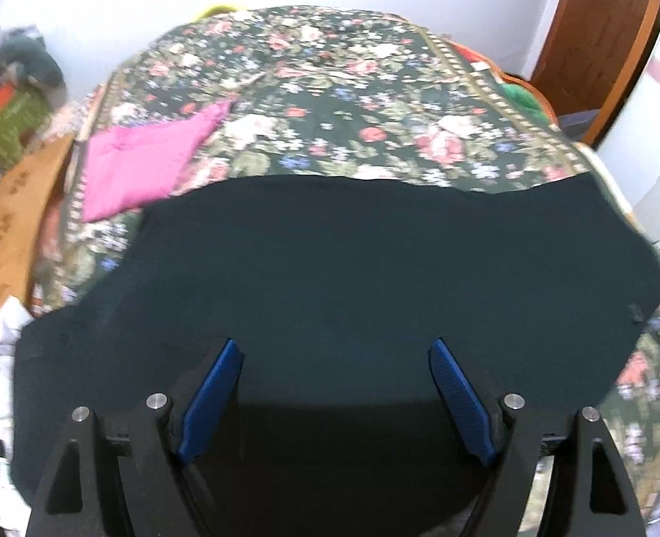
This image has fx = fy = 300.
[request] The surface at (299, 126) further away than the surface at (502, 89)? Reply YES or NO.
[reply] NO
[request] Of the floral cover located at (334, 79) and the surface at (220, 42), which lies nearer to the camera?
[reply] the floral cover located at (334, 79)
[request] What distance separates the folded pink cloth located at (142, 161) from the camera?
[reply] approx. 33.0 cm
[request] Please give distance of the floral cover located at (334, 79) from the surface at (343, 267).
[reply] approx. 29.7 cm
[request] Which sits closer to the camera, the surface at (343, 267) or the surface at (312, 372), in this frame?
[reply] the surface at (312, 372)
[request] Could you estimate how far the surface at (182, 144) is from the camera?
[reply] approx. 35.3 cm
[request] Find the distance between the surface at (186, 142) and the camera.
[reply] approx. 35.6 cm
